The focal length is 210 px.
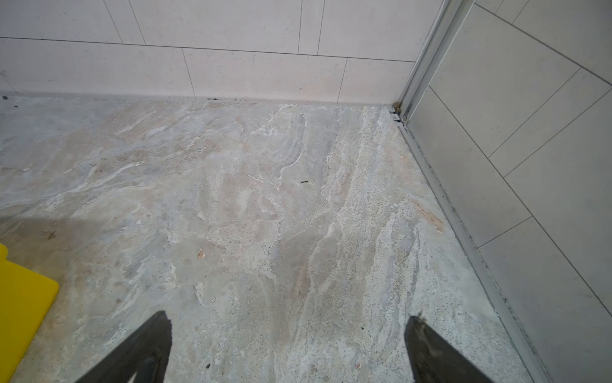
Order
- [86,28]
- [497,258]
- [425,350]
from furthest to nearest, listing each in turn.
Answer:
[86,28] → [497,258] → [425,350]

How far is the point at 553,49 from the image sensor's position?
9.74 inches

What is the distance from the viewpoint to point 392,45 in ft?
1.333

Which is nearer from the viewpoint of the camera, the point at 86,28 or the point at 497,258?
the point at 497,258

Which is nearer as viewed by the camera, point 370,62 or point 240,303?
point 240,303

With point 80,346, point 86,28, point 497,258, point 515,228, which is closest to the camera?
point 80,346

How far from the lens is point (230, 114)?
1.339ft

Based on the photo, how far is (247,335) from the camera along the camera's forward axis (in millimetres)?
212

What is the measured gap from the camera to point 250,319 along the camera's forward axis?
220mm

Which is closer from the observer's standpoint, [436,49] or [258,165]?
[258,165]

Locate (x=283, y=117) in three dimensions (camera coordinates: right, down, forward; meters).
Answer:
(-0.027, -0.148, 0.415)

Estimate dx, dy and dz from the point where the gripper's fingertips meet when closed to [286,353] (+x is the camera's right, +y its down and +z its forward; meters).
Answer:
(-0.009, 0.087, 0.112)

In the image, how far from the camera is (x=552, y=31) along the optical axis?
0.814 feet

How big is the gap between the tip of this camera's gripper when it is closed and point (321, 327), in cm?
14.7

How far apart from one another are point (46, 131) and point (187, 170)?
0.253 metres

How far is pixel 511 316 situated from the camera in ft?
0.941

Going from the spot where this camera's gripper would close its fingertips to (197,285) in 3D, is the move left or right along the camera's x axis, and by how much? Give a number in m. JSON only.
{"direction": "left", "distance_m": 0.108}

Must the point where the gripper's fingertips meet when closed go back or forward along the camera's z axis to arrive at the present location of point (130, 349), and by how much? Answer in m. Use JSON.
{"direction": "back", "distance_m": 0.028}

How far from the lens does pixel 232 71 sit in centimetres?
41.1

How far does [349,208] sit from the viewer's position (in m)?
0.303

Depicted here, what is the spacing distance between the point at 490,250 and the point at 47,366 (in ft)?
1.738

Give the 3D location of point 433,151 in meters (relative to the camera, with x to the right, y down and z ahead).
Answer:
(0.268, -0.090, 0.421)

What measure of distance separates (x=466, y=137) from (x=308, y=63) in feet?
1.004

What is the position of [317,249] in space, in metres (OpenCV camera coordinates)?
(0.025, 0.058, 0.267)

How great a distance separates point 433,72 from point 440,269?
0.357 metres

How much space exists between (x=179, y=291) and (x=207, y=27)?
0.384 meters

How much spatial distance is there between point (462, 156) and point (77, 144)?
24.61 inches
